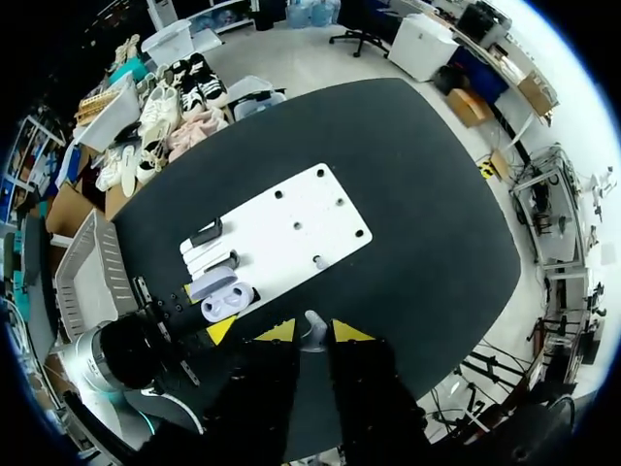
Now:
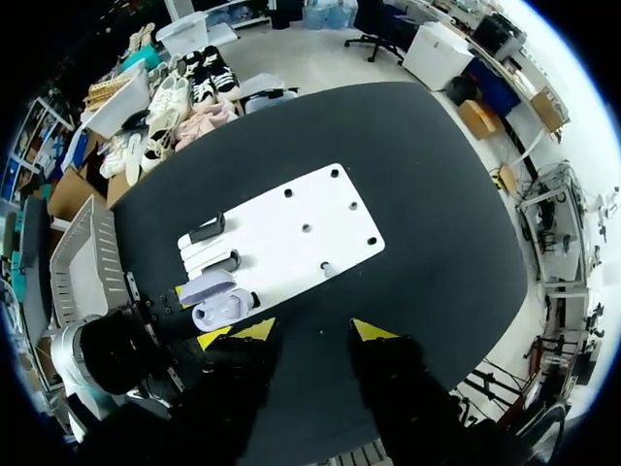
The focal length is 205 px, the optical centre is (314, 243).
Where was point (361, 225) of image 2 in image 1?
[348, 219]
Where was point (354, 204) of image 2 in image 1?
[340, 200]
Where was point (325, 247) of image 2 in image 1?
[316, 242]
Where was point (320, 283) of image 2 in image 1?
[314, 276]
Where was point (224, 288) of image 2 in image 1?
[228, 282]
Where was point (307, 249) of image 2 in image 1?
[299, 245]
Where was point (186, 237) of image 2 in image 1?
[187, 242]
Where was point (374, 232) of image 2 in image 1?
[360, 225]
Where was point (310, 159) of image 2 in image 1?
[299, 160]
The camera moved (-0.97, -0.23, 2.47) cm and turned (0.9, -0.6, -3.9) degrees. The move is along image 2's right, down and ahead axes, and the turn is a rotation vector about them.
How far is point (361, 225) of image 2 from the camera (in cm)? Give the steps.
Same point in image 1: (348, 219)
Lens distortion: small
Corrected for the turn = (348, 219) rotated by (-0.9, 0.6, 3.9) degrees = (352, 225)
Shift in x = 352 − 361 = -9 px, too small to triangulate
Depth by eye ≈ 30.6 cm
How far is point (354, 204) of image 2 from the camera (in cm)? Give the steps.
Same point in image 1: (340, 200)
Lens distortion: small
Corrected for the turn = (340, 200) rotated by (-0.9, 0.6, 3.9) degrees = (345, 205)
Shift in x = 345 − 354 = -9 px, too small to triangulate
Depth by eye ≈ 30.5 cm
